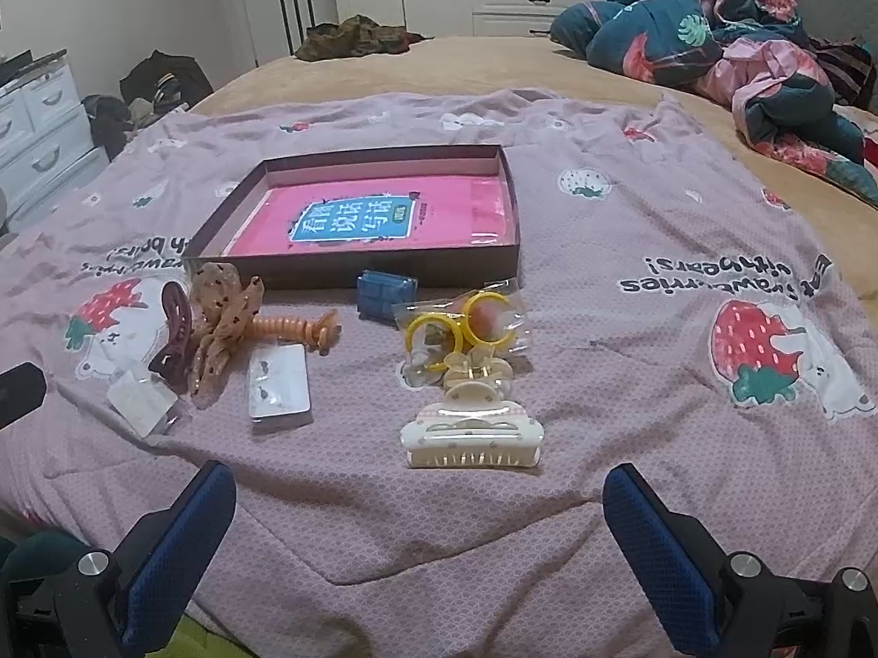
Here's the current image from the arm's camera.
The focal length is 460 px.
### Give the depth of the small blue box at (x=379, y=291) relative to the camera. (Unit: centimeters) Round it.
The small blue box at (x=379, y=291) sits about 34 centimeters away.

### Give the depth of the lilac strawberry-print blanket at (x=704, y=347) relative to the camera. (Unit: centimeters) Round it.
The lilac strawberry-print blanket at (x=704, y=347) sits about 29 centimeters away.

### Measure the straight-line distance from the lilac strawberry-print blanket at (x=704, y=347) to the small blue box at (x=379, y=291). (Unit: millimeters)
They're about 249 millimeters apart.

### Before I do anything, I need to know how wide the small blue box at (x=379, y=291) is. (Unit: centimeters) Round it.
I'd estimate 4 centimeters.

